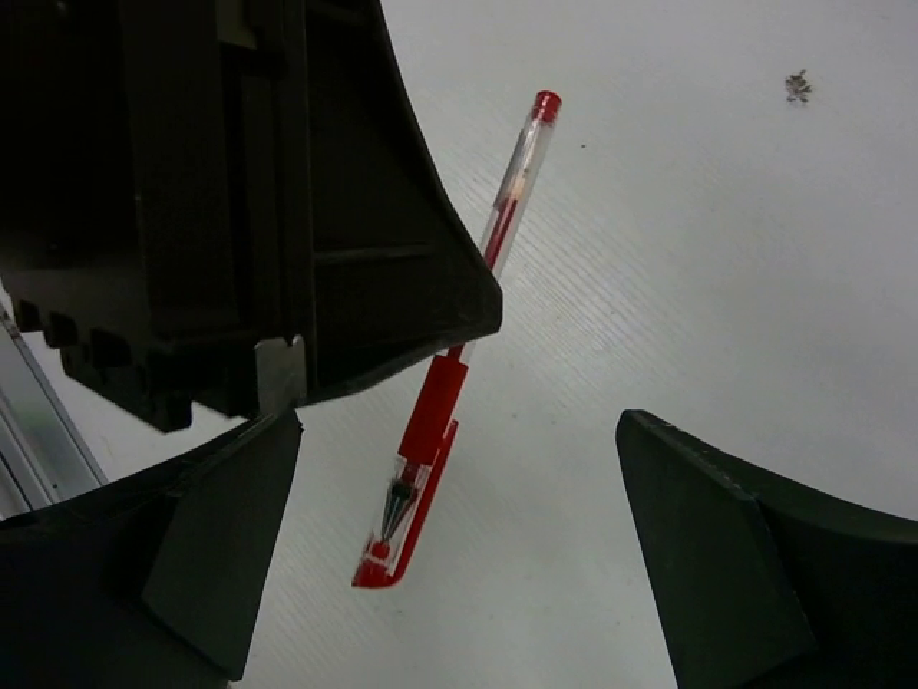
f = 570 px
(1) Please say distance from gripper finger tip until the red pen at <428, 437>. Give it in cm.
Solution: 0.8 centimeters
